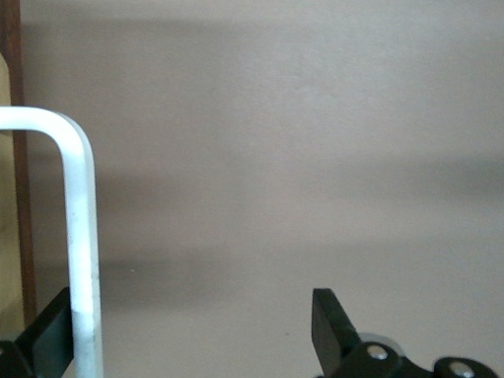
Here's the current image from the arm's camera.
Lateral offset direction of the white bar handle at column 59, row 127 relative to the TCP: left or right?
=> Left
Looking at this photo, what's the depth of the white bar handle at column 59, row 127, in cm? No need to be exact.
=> 12 cm
